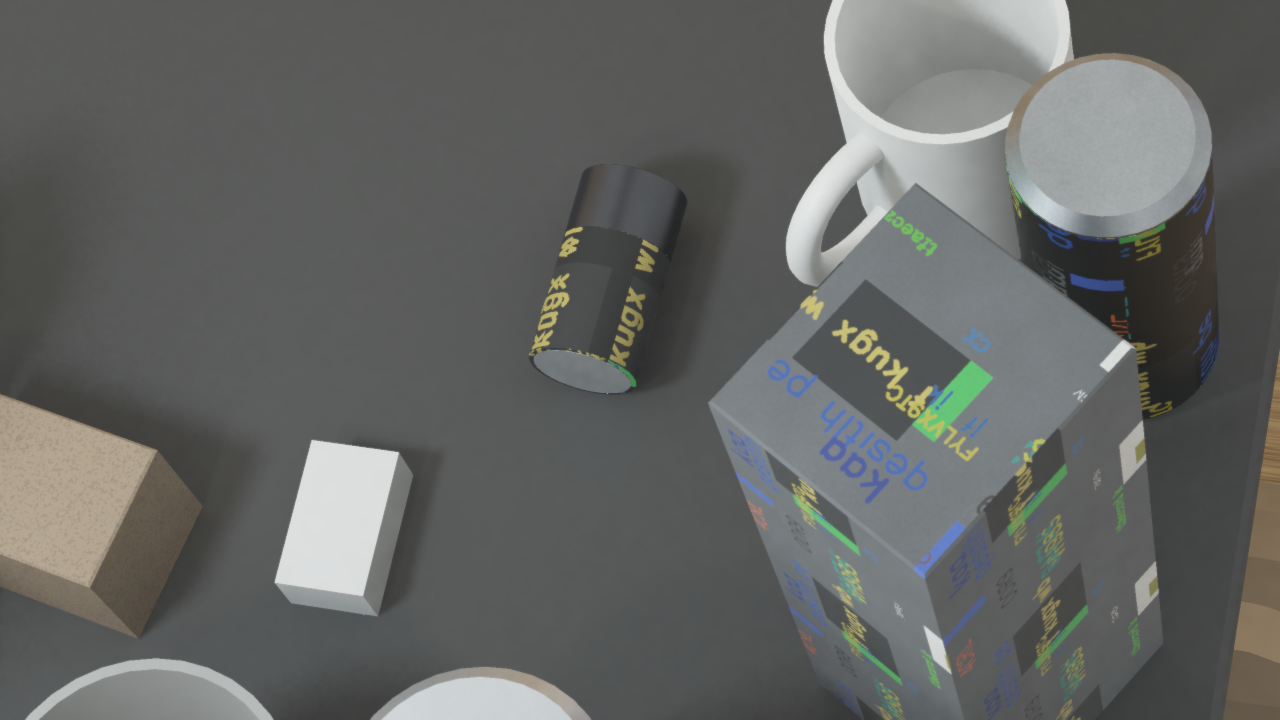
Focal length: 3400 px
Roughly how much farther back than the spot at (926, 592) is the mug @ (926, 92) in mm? Roughly 271 millimetres farther from the camera.
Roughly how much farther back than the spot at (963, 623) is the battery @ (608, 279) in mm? Roughly 199 millimetres farther from the camera.
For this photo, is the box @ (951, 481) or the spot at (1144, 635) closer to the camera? The box @ (951, 481) is closer.
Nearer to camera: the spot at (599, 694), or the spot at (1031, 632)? The closer one is the spot at (1031, 632).
